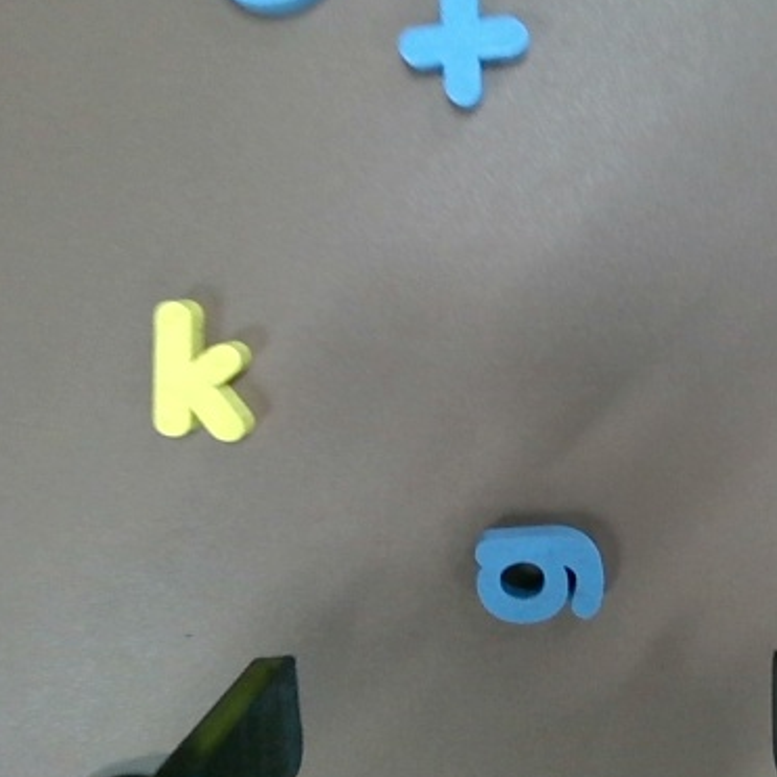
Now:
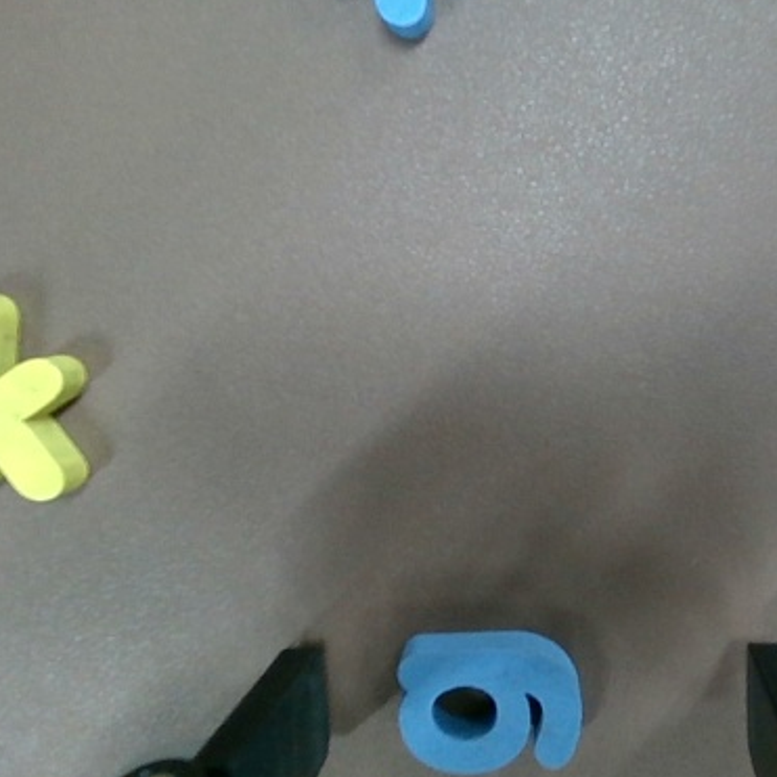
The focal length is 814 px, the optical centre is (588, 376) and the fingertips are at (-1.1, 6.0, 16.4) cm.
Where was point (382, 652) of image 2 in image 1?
[463, 541]
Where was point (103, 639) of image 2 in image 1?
[267, 538]
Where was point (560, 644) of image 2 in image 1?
[587, 533]
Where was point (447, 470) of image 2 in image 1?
[503, 413]
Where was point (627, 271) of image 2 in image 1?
[626, 268]
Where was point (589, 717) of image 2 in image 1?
[610, 583]
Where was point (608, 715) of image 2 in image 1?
[623, 582]
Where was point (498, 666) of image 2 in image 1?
[544, 548]
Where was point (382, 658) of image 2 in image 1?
[463, 545]
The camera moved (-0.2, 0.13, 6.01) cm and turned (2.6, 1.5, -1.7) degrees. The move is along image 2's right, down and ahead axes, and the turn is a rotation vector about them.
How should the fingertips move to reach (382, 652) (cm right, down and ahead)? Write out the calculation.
Match in image 1: (463, 541)
Lens distortion: small
Without the rotation = (463, 541) rotated by (-2.6, -1.5, 1.7) degrees = (434, 576)
Disparity in y = 576 − 652 = -76 px
Pixels from centre = 576 − 376 = 200 px
Depth = (focal length × move down − pixels from centre × move ahead) ÷ disparity = (814 × 0.13 − 200 × 6.01) ÷ (-76) = (105.82 − 1202) ÷ (-76) = -1096.18 ÷ (-76) = 14.4 cm
Right of the camera = (x − centre x) × depth ÷ focal length = (382 − 588) × 14.4 ÷ 814 = -3.6 cm
Down from the camera = (y − centre y) × depth ÷ focal length = (652 − 376) × 14.4 ÷ 814 = 4.9 cm
Offset = (right, down, depth) − fingertips = (-3.6, 4.9, 14.4) − (-1.1, 6.0, 16.4) = (-2.5, -1.1, -2.0) cm
Between the fingers? maybe
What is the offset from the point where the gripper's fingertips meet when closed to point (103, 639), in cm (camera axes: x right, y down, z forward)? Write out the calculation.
Match in image 1: (267, 538)
Lens distortion: small
Without the rotation = (267, 538) rotated by (-2.6, -1.5, 1.7) degrees = (233, 569)
Disparity in x = 233 − 103 = 130 px
Pixels from centre = 233 − 588 = -355 px
Depth = (focal length × move right − pixels from centre × move ahead) ÷ disparity = (814 × (-0.2) − (-355) × 6.01) ÷ 130 = (-162.8 − (-2133.55)) ÷ 130 = 1970.75 ÷ 130 = 15.2 cm
Right of the camera ≈ -9.2 cm
Down from the camera ≈ 5.0 cm
Offset = (right, down, depth) − fingertips = (-9.2, 5.0, 15.2) − (-1.1, 6.0, 16.4) = (-8.1, -1.0, -1.2) cm
Between the fingers? no
